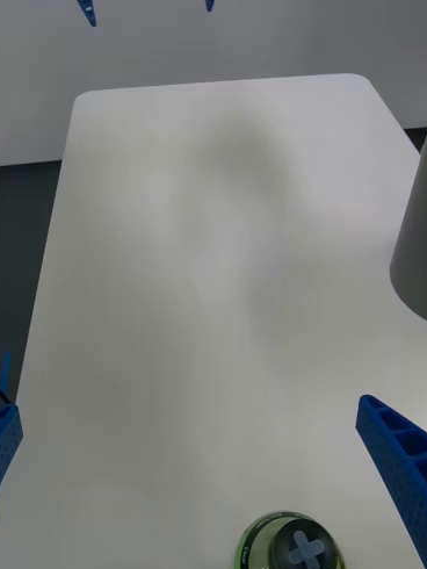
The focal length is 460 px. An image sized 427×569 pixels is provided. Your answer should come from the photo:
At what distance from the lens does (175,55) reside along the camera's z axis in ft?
5.542

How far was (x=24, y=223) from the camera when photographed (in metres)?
1.787

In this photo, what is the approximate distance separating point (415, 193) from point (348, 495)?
1.022 ft

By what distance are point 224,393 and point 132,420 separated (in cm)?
10.0

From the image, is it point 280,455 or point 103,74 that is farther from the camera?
point 103,74

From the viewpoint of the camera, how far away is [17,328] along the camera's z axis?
1.474 metres

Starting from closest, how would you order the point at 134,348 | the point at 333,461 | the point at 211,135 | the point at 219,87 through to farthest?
the point at 333,461, the point at 134,348, the point at 211,135, the point at 219,87

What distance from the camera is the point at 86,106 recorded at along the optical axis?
2.833 feet

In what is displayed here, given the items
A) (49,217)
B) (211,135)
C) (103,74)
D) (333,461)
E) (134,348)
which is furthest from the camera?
(49,217)

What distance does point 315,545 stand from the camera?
0.214 m

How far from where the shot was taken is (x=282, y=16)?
1.643 metres

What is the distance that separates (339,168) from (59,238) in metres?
0.451

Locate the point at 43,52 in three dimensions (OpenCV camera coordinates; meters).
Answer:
(-0.613, -0.837, 1.602)

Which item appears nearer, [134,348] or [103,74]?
[134,348]

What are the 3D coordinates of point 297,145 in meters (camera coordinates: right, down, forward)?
(0.144, -0.238, 0.788)

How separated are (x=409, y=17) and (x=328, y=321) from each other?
167.6 centimetres

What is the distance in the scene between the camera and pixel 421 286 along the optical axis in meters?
0.528

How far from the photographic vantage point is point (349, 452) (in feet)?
1.478

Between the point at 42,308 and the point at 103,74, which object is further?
the point at 103,74

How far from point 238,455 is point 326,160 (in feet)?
1.680

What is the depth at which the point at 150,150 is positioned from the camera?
0.776 meters

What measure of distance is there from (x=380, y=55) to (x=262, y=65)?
47.3cm

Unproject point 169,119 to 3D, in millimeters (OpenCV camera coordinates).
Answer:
(-81, -309, 846)
